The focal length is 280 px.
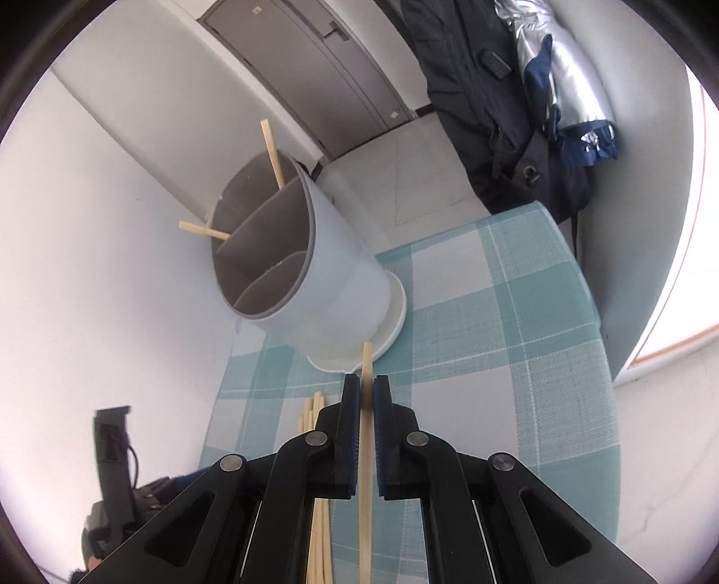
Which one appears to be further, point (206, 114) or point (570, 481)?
point (206, 114)

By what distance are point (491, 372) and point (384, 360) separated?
3.66 inches

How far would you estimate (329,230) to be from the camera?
17.5 centimetres

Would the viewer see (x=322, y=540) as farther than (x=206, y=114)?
No

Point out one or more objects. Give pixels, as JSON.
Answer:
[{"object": "door", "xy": [315, 68]}]

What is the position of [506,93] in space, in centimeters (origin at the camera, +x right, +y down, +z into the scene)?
(14.6, -22.9, 19.5)

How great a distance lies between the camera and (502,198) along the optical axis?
11.76 inches

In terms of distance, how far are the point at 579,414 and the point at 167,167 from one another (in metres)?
1.595

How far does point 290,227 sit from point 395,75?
225.4 cm

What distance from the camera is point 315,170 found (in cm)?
218.1

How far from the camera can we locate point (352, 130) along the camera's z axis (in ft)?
6.652

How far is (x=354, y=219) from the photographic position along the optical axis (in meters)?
1.343

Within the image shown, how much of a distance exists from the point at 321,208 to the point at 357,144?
2.429 meters

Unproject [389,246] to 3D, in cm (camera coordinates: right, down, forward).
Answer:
(8.5, -25.4, 105.7)

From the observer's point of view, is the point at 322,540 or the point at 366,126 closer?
the point at 322,540

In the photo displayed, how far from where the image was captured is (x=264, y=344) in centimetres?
35.7

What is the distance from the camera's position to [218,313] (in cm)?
110.9

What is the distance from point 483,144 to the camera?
0.267 m
